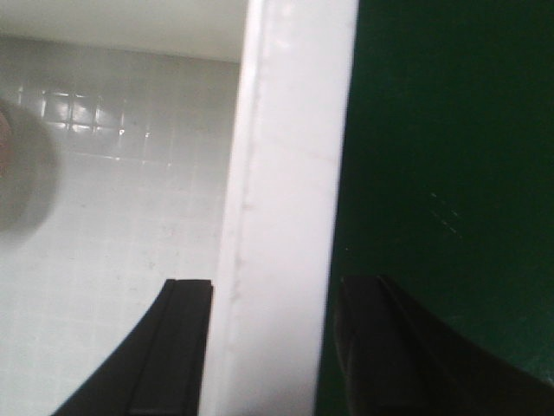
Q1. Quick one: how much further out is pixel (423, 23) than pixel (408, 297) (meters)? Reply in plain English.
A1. The front-to-back separation from pixel (408, 297) back to pixel (423, 23) is 0.199m.

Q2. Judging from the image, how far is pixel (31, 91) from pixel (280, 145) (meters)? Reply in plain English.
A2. The distance from pixel (31, 91) to pixel (280, 145) is 0.265m.

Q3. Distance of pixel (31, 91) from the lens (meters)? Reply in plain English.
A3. The distance from the camera to pixel (31, 91) is 0.292m.

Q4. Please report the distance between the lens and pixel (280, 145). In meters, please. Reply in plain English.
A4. Pixel (280, 145) has a depth from the camera of 0.095m.

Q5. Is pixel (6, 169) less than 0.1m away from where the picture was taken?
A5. no

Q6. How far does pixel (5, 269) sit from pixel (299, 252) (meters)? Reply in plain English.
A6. From pixel (299, 252) to pixel (5, 269) it is 0.260m.

